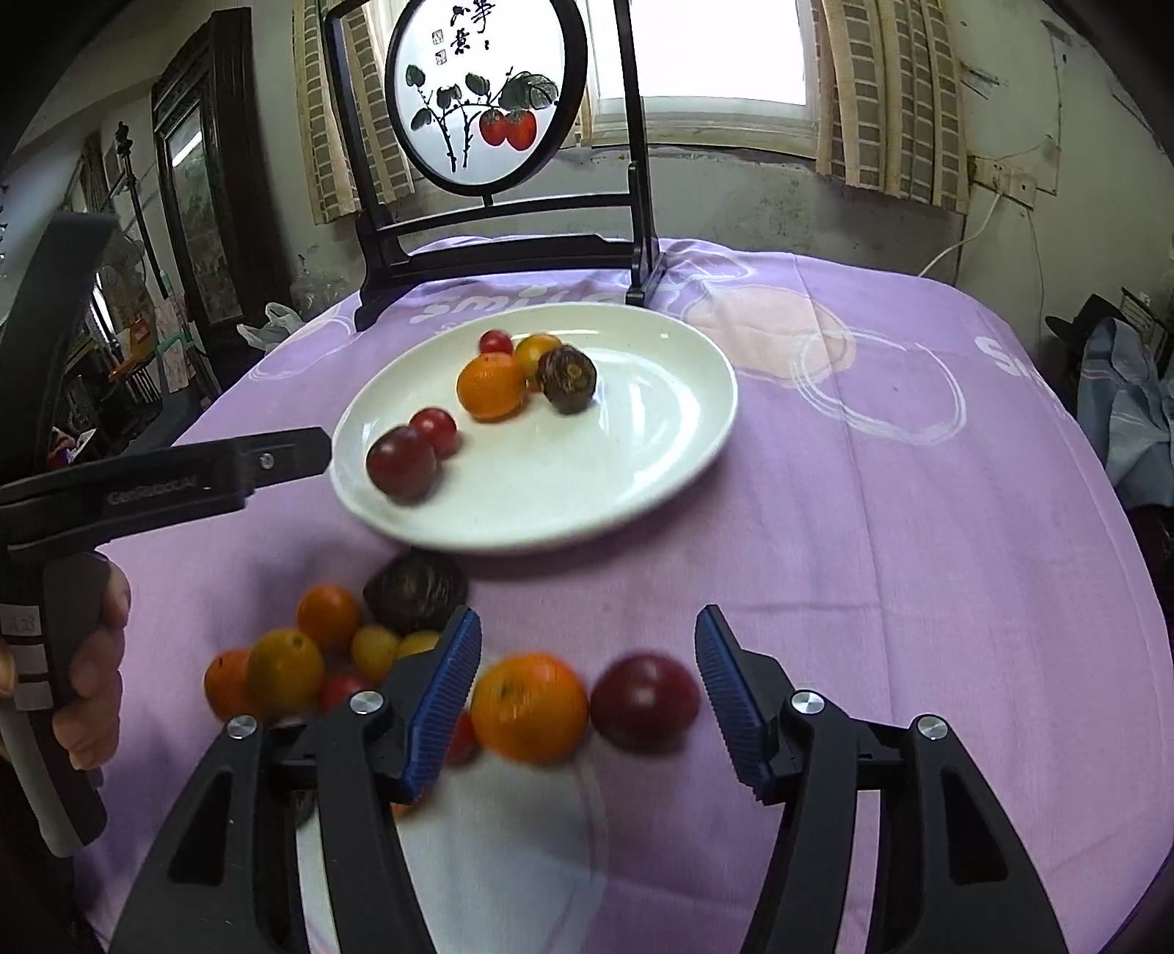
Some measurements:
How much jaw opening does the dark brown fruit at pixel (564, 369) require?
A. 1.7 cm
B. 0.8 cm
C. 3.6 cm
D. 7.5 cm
C
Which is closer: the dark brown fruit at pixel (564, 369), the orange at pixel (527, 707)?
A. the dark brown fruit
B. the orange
B
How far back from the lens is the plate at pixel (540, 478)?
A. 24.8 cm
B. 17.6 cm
A
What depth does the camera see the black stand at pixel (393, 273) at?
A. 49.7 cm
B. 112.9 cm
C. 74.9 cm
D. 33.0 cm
A
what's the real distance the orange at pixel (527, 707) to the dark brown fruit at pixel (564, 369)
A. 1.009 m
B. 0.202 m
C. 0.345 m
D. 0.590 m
B
